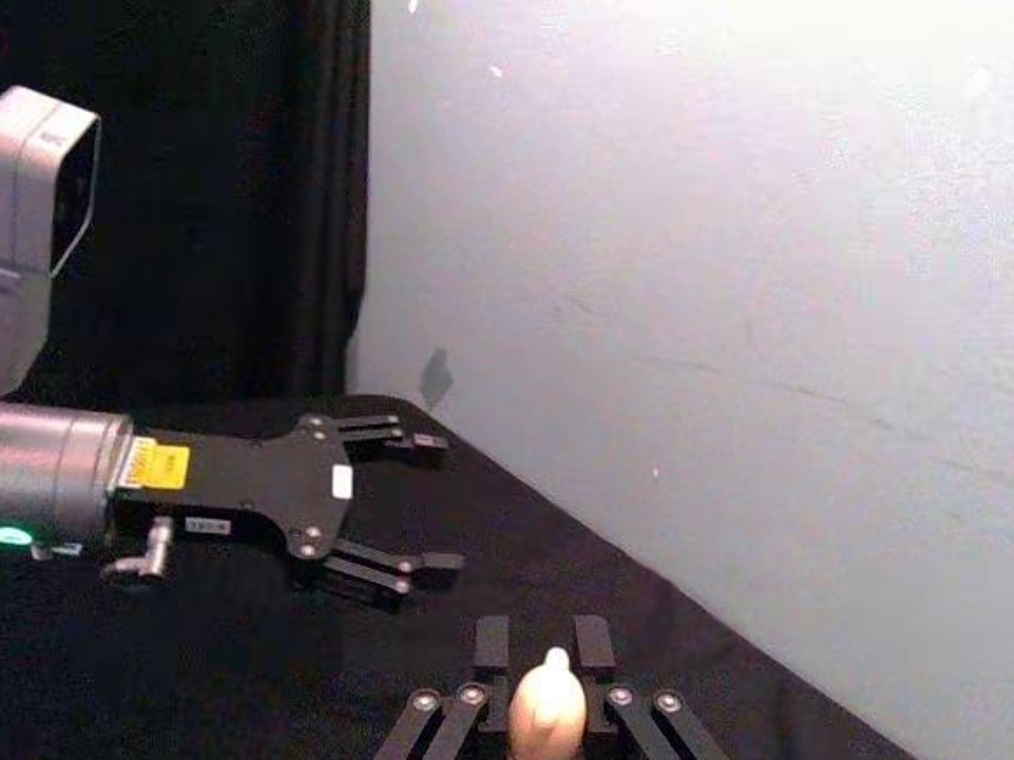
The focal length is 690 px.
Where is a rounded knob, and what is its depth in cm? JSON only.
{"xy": [545, 706], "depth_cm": 13.3}
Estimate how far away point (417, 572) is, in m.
0.301
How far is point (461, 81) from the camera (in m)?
0.702
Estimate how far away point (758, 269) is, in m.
0.453
